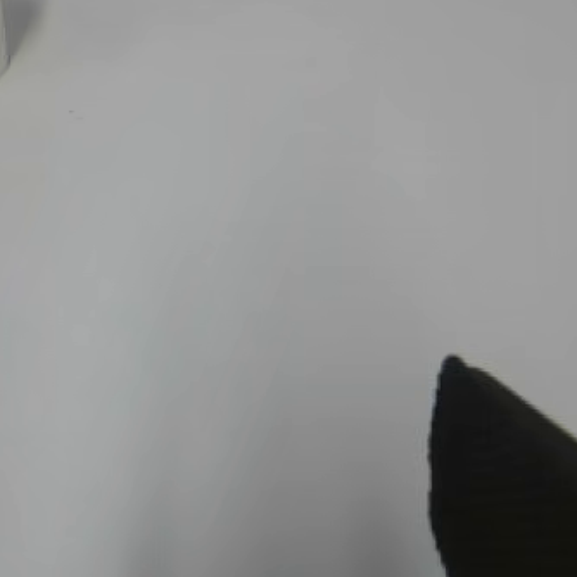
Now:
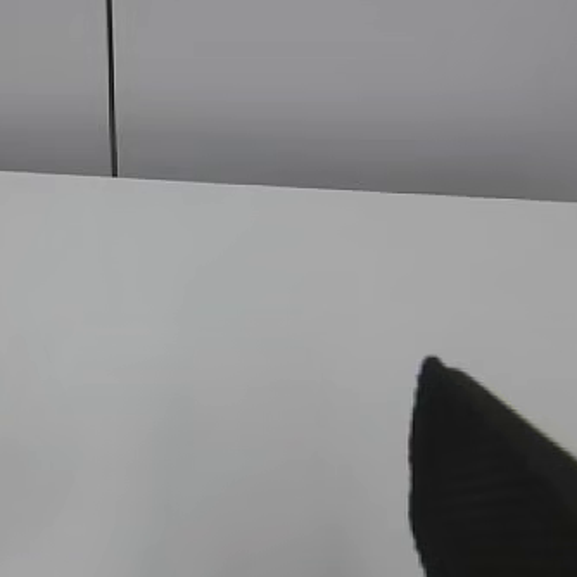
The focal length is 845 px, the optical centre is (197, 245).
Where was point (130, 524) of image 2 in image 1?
[165, 47]
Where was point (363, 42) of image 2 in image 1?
out of view
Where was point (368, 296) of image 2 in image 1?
out of view
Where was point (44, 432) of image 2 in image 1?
out of view
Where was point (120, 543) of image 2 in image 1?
[158, 59]
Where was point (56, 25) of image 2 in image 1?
out of view
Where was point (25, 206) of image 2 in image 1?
out of view
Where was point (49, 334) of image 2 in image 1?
out of view
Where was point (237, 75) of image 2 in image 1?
out of view
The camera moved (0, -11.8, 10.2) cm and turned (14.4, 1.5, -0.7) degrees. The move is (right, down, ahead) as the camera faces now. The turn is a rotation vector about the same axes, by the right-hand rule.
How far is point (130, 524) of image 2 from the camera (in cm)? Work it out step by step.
In image 1: (165, 47)
Lens distortion: small
With the camera's turn undone = (165, 47) rotated by (-14.4, -1.5, 0.7) degrees = (145, 262)
Disparity in y = 262 - 524 = -262 px
Pixels from centre = 262 - 245 = 17 px
Depth = (focal length * move down - pixels from centre * move ahead) / disparity = (845 * (-11.8) - 17 * 10.2) / (-262) = (-9971 - 173.4) / (-262) = -10144.4 / (-262) = 38.7 cm
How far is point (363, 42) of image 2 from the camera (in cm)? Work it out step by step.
In image 1: out of view, so can't triangulate
Depth by eye: about 59.1 cm
